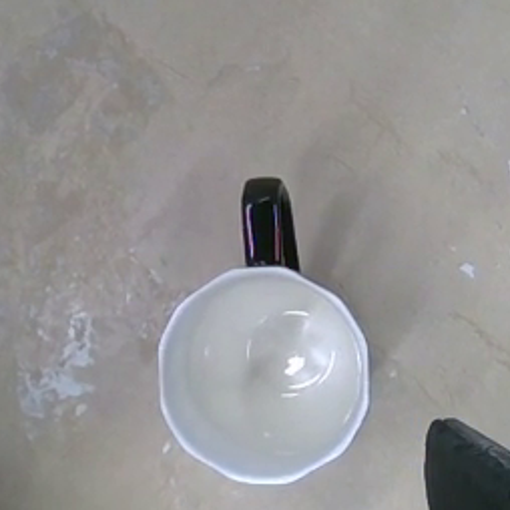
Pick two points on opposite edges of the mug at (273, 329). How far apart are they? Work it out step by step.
Actual size ~ 7.8 cm
Endpoints: (162, 388), (336, 297)
Size in pixels = sqrt((336 - 162)**2 + (388 - 297)**2) = 196 px
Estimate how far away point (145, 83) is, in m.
0.42
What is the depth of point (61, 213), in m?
0.43
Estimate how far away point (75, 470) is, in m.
0.44
